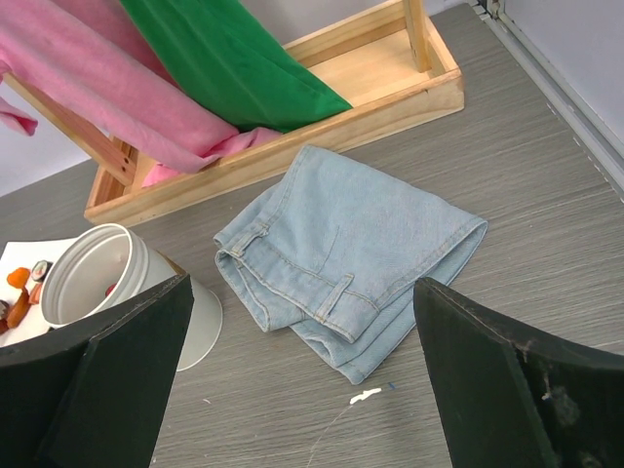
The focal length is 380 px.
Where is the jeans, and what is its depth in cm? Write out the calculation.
Pixel: (326, 255)
Edge pixels: (275, 329), (397, 181)
Size in the image = sqrt((397 - 275)^2 + (329 - 181)^2) = 192 px
True size ≈ 21.2 cm
Depth = focal length * true size / size in the image = 380 * 21.2 / 192 = 42.0 cm
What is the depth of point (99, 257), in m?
0.40
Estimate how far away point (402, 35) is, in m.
0.61
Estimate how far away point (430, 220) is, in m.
0.39
